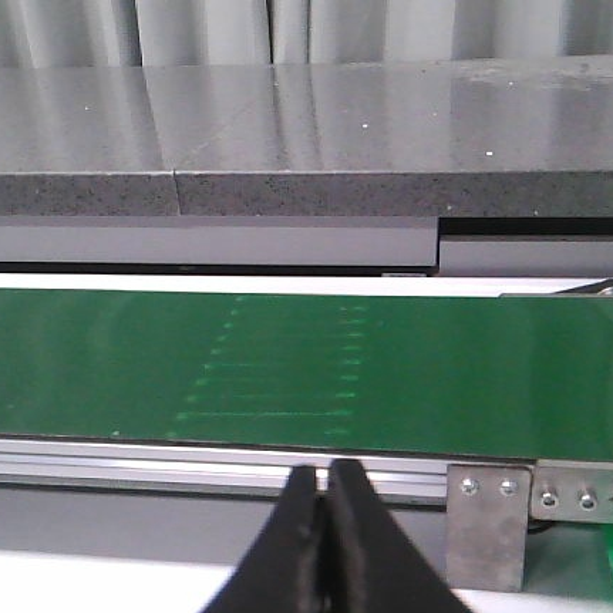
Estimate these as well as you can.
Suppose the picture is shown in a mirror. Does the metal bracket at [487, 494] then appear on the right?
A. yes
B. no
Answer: B
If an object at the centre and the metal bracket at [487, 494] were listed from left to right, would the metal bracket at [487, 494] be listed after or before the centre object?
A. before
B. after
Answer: B
